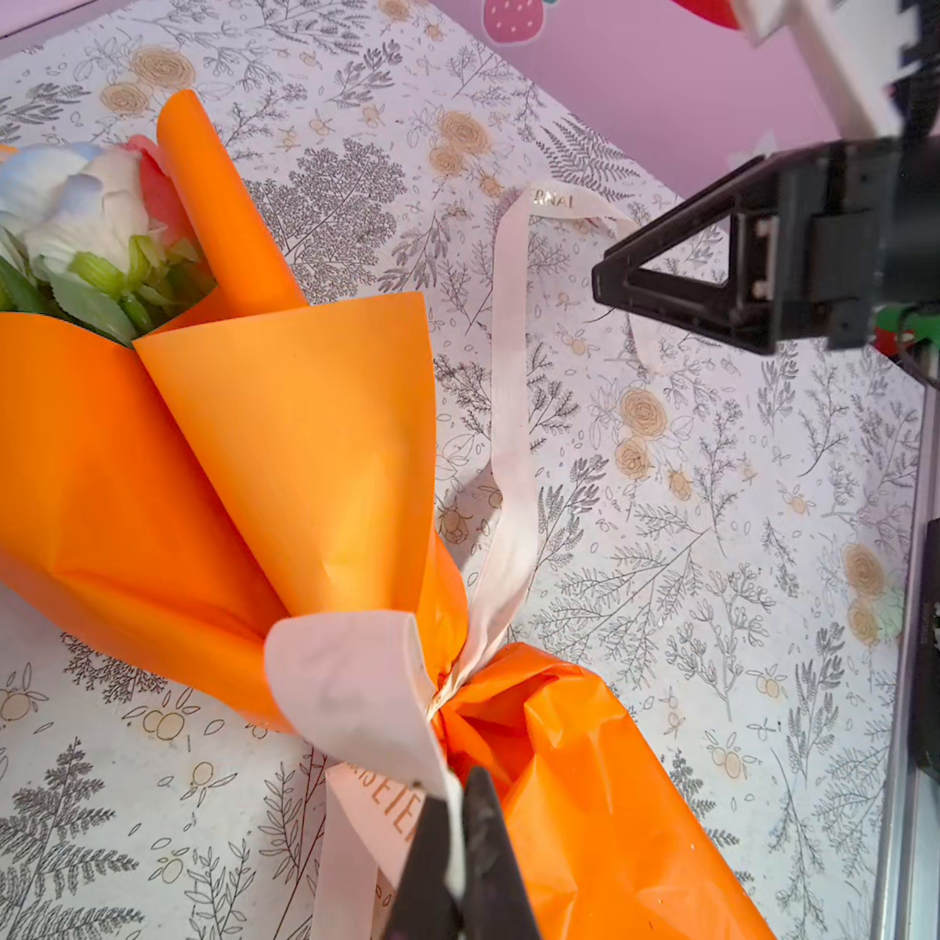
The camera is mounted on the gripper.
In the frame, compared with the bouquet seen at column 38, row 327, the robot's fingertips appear lower.
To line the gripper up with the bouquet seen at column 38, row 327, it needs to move 151 millimeters to the left.
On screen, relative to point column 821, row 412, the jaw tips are lower.
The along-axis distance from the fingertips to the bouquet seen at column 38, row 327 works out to 135 millimeters.
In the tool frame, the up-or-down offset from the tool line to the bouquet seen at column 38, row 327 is 53 millimeters up.
